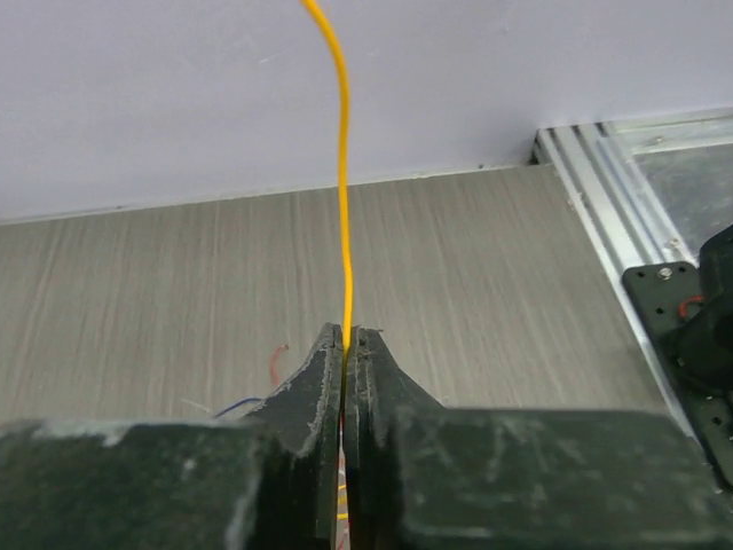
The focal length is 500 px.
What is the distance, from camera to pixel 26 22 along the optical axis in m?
0.42

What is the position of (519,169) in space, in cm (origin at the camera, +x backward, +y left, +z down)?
(-56.6, -17.5, -12.1)

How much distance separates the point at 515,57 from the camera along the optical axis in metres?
0.52

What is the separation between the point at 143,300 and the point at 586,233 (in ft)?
1.48

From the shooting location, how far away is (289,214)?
538 mm

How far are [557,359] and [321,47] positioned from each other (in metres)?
0.36

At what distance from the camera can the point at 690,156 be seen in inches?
22.10

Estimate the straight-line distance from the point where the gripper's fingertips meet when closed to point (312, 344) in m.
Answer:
0.31

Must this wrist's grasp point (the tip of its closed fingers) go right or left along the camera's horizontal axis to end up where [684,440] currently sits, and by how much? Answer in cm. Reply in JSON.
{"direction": "right", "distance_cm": 2.7}

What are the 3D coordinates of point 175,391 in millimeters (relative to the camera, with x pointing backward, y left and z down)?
(-428, 166, 101)

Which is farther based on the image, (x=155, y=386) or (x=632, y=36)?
(x=632, y=36)

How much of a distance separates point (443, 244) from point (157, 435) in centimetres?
48.6

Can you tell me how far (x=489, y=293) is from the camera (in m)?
0.47

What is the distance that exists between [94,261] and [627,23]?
23.57 inches

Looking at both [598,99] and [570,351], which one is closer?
[570,351]

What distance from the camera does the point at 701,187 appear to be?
1.753 ft

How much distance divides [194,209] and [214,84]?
13.6 centimetres

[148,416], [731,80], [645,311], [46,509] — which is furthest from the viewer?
[731,80]

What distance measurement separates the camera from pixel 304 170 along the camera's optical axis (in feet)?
1.87

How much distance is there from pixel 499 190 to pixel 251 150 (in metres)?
0.28

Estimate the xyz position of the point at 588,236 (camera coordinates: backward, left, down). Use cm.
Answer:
(-50.8, -22.7, -3.9)

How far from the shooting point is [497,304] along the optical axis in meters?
0.47

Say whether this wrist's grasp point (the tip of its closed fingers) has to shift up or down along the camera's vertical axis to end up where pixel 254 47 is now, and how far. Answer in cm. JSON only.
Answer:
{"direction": "up", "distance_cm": 23.6}

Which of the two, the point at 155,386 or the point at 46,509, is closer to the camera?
the point at 46,509

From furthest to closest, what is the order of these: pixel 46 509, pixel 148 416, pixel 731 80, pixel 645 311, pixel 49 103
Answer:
pixel 731 80, pixel 49 103, pixel 645 311, pixel 148 416, pixel 46 509

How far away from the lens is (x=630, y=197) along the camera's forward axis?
0.53m

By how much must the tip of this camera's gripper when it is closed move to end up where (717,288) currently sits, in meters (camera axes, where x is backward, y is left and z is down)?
(-0.186, -0.243, -0.010)
